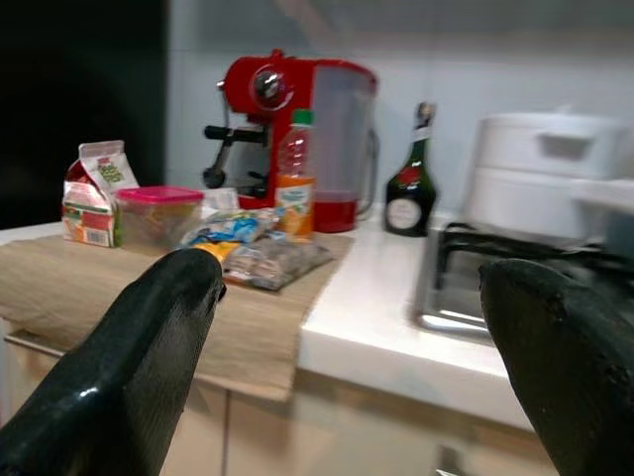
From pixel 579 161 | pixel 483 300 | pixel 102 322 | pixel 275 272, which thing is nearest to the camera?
pixel 102 322

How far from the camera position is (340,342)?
0.30 m

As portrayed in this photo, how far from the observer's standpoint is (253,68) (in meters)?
0.64

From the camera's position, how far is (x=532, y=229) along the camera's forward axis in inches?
21.09

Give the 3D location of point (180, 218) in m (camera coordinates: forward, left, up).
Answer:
(0.403, 0.137, 0.016)

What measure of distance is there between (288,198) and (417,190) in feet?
0.95

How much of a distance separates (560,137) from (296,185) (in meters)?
0.34

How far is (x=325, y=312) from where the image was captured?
1.127ft

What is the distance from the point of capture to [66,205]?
0.43 m

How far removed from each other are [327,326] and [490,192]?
37.2cm

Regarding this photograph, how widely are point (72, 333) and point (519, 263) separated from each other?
39.1cm

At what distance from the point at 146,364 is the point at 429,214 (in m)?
0.70

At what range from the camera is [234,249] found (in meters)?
0.37

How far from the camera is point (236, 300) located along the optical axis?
13.20 inches

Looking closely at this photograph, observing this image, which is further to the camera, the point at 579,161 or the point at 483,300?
the point at 579,161

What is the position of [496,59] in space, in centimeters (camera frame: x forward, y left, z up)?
(78.8, -35.9, 34.7)

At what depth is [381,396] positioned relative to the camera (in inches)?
12.19

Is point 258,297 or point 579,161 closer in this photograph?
point 258,297

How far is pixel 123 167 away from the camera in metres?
0.47

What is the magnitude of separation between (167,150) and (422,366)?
84.8 cm

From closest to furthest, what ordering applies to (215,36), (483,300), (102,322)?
1. (102,322)
2. (483,300)
3. (215,36)

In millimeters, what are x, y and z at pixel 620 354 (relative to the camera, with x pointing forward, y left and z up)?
(59, -45, -18)

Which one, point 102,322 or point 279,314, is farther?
point 279,314
